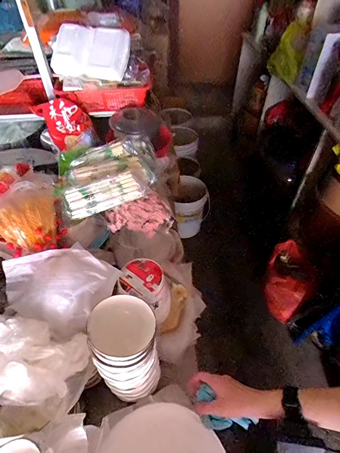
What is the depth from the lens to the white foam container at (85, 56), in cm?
93.0
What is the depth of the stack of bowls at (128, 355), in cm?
53.6
